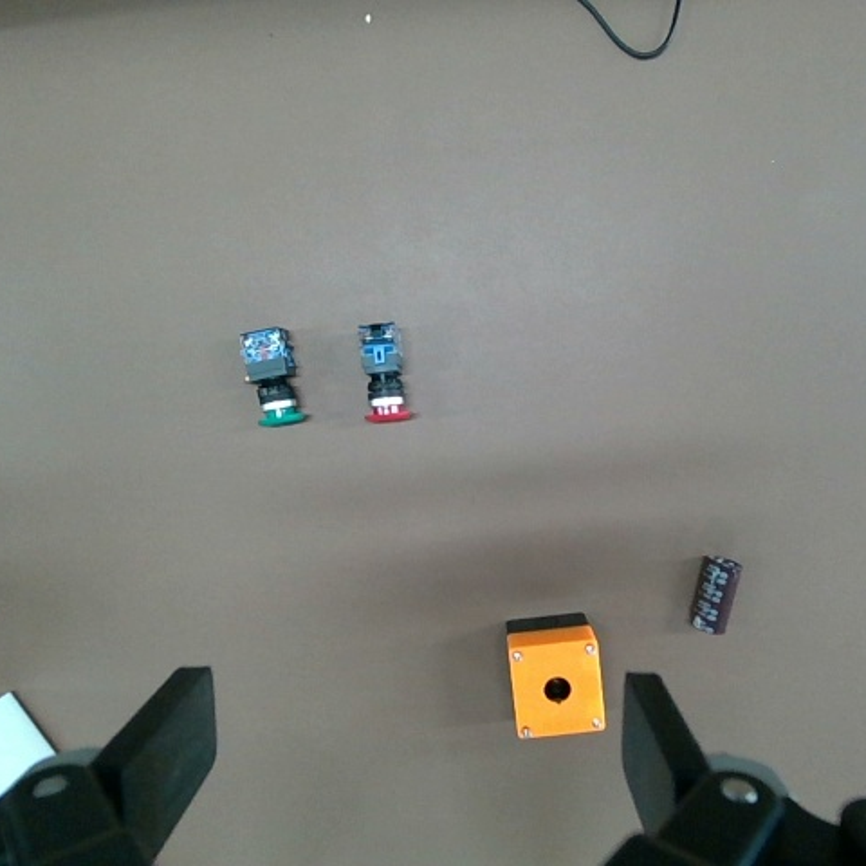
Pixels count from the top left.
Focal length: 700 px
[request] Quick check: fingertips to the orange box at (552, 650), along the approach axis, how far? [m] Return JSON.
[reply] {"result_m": 0.382}
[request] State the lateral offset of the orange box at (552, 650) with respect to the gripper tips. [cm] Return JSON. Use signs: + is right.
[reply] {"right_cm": 8.0}
